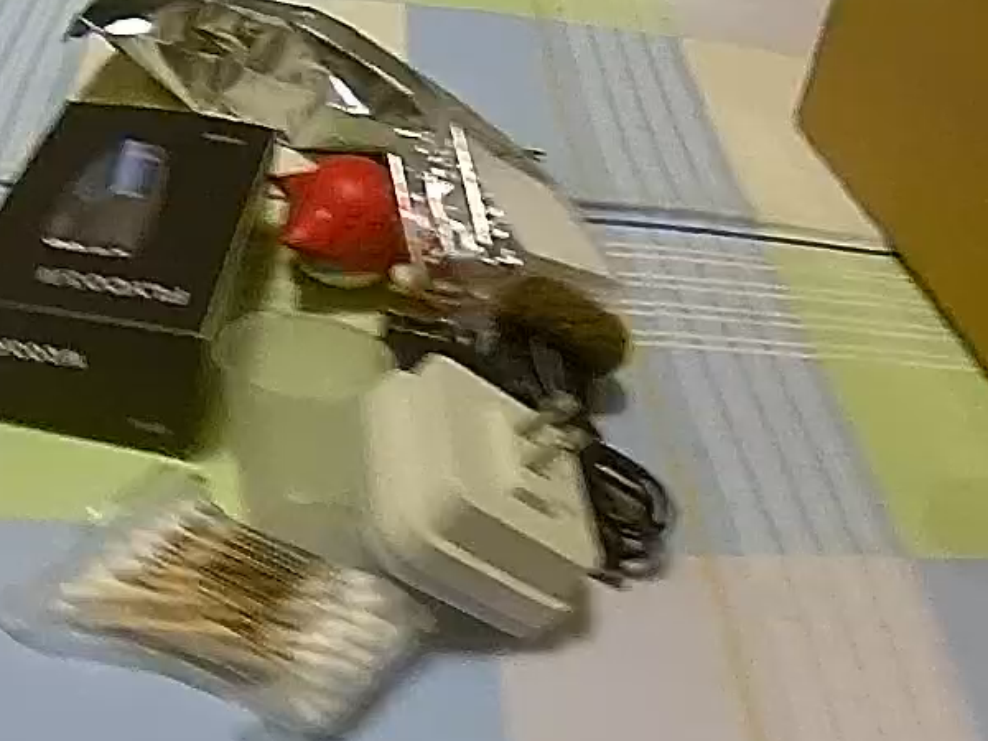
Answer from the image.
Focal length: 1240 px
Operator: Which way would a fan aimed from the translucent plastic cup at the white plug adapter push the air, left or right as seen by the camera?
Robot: Right
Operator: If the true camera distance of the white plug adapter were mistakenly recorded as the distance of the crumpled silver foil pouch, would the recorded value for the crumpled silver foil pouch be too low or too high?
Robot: Too low
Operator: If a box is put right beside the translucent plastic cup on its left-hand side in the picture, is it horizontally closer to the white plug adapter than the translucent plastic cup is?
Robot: No
